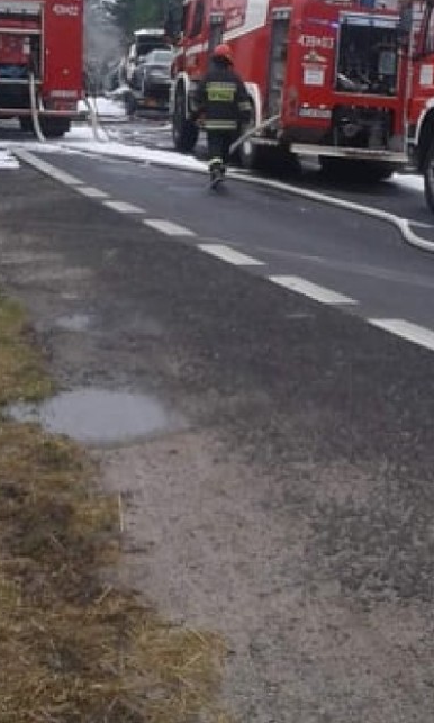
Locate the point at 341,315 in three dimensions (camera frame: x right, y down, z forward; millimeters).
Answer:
(815, -303, 9560)

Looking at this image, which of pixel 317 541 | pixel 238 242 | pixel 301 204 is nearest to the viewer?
pixel 317 541

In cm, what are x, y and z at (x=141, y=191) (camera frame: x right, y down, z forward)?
(-95, -212, 1825)

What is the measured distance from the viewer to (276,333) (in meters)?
8.82

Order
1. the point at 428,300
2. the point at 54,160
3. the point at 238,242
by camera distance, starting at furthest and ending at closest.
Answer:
the point at 54,160
the point at 238,242
the point at 428,300

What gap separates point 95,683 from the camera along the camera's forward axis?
3845 mm

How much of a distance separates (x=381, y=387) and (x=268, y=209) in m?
10.00

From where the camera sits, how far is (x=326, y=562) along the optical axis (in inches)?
191

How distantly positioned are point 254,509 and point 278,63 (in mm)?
17662

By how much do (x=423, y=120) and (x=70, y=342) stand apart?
11.1m

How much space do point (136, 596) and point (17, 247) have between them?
8343 mm

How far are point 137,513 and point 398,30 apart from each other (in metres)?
17.9

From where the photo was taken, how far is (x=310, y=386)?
745cm

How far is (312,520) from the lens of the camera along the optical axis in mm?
5311

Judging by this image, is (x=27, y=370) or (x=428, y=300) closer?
(x=27, y=370)

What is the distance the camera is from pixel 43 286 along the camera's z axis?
10447mm

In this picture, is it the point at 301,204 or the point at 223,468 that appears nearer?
the point at 223,468

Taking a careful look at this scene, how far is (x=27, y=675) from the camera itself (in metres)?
3.85

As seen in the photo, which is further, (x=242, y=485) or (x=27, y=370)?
(x=27, y=370)

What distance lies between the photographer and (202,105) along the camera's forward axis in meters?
18.9

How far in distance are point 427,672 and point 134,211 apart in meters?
11.9

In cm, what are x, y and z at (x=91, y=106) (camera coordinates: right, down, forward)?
(-293, -596, 3404)

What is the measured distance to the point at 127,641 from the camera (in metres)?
4.14
